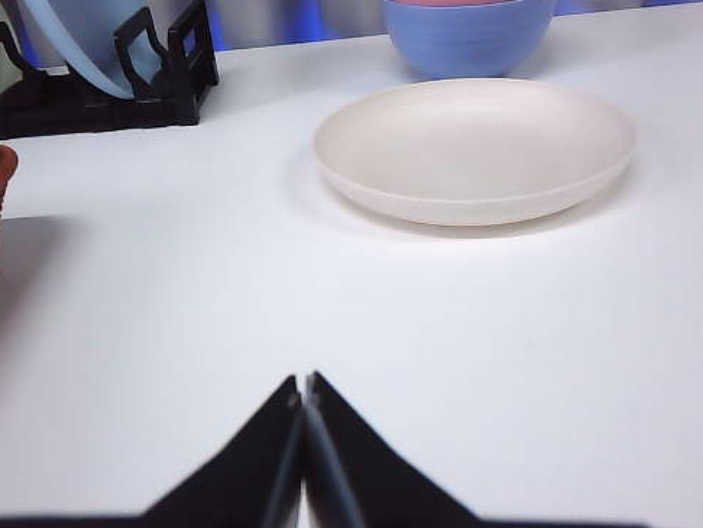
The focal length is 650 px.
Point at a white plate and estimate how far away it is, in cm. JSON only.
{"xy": [459, 152], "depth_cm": 45.1}
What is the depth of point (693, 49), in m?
0.585
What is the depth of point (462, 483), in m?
0.235
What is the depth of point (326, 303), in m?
0.331
